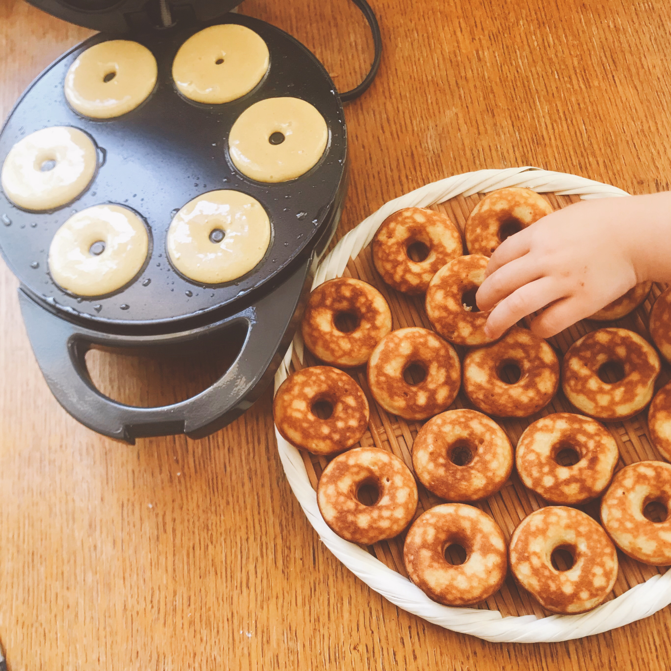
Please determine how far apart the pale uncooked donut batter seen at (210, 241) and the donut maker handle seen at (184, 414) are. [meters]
0.120 m
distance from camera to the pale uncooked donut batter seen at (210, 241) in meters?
0.573 m
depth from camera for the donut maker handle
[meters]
0.536 m
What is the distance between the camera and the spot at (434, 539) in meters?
0.561 m
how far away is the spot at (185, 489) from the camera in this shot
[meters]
0.619 m
